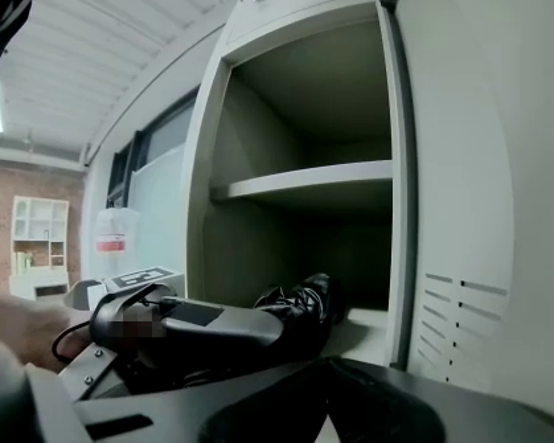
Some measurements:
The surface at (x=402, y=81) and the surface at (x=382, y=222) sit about 39 centimeters from each other.
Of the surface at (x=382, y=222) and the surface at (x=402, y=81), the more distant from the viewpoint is the surface at (x=382, y=222).
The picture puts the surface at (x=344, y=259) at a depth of 53 centimeters.
